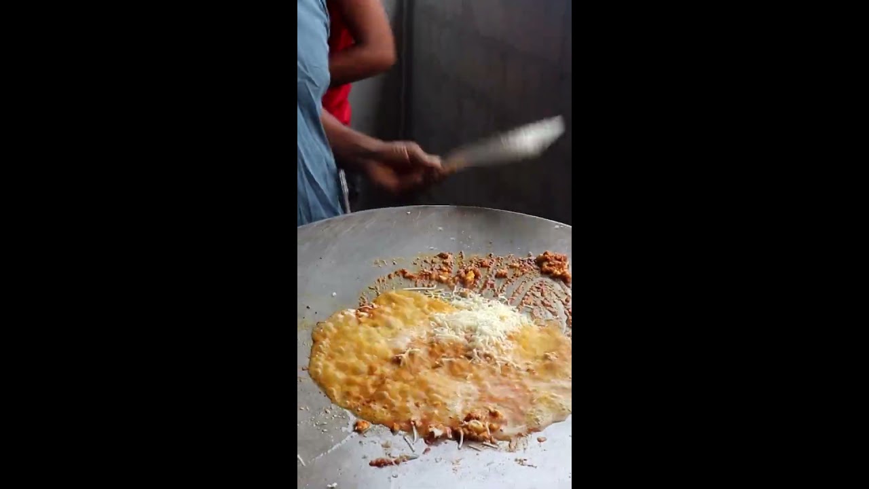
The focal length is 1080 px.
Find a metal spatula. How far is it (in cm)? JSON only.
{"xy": [508, 145], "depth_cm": 190.9}
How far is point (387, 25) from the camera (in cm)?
179.7
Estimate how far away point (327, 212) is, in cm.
196.8
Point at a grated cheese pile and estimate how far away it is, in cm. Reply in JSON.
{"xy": [478, 324], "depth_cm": 181.8}
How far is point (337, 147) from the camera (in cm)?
185.3
